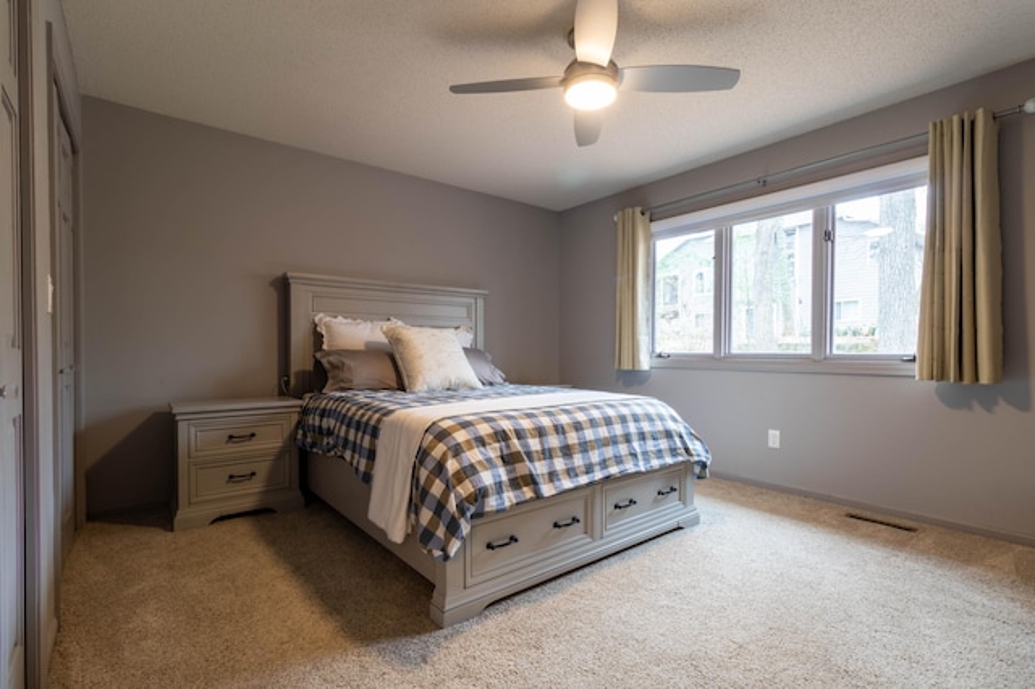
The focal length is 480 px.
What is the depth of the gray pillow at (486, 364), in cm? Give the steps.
Edges: (468, 347), (497, 385)
Actual size ≈ 34.1 cm
Size in the image = √((497 - 468)² + (385 - 347)²) = 48 px
Depth = focal length × actual size / size in the image = 480 × 34.1 / 48 = 341.0 cm
